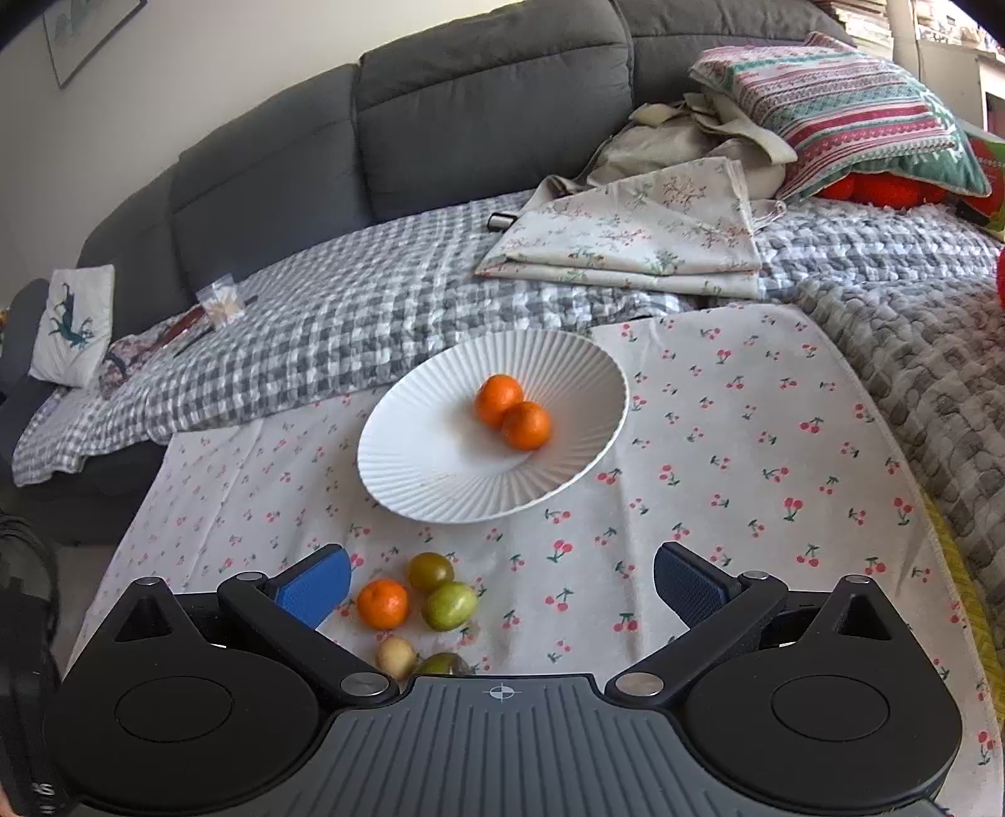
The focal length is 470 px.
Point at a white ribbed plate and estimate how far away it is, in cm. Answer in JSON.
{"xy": [409, 466], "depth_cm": 36.5}
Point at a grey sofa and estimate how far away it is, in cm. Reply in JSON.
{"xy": [440, 107], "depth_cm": 75.9}
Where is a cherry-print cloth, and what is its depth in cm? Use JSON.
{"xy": [754, 440], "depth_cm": 29.9}
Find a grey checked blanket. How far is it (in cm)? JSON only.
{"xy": [352, 315], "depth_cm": 52.6}
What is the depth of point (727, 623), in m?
0.07
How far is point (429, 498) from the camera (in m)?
0.32
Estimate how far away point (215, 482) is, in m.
0.47
